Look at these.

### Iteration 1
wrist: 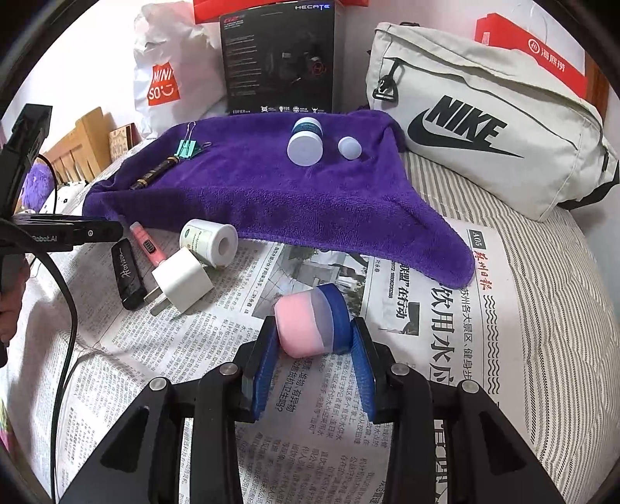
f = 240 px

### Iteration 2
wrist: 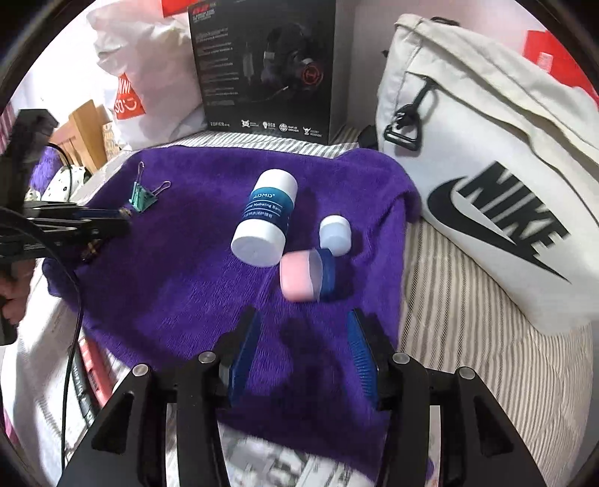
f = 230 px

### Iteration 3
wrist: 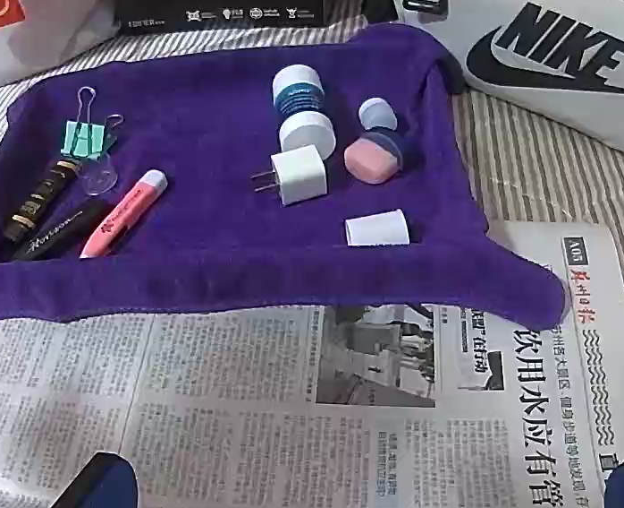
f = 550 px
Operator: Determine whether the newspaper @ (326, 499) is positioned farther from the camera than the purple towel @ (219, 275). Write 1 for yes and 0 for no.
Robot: 0
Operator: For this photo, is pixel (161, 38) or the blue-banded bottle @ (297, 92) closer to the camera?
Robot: The blue-banded bottle @ (297, 92).
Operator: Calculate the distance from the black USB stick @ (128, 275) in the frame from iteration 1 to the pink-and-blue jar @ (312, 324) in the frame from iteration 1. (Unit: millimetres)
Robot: Approximately 139 mm.
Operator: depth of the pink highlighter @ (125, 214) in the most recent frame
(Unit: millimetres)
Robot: Approximately 339 mm.
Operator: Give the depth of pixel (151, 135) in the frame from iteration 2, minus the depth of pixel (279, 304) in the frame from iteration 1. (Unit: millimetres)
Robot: 171 mm.
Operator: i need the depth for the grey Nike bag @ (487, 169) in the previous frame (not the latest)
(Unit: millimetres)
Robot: Approximately 119 mm.
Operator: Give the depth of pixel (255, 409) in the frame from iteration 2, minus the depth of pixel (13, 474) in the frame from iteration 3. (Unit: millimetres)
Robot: -140 mm.
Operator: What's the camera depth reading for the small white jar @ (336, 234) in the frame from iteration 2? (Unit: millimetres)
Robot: Approximately 158 mm.
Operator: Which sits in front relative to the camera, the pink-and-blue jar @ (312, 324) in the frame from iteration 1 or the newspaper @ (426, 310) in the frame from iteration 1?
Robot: The pink-and-blue jar.
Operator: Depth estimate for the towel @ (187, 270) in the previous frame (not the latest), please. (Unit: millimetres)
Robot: Approximately 166 mm.
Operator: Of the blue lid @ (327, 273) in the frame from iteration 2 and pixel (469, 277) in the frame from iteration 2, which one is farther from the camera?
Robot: Pixel (469, 277) in the frame from iteration 2.
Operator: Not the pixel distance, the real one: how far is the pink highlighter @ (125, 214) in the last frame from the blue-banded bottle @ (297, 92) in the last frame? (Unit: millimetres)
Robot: Approximately 140 mm.
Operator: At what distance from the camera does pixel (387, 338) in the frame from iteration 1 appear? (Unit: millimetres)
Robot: Approximately 122 mm.
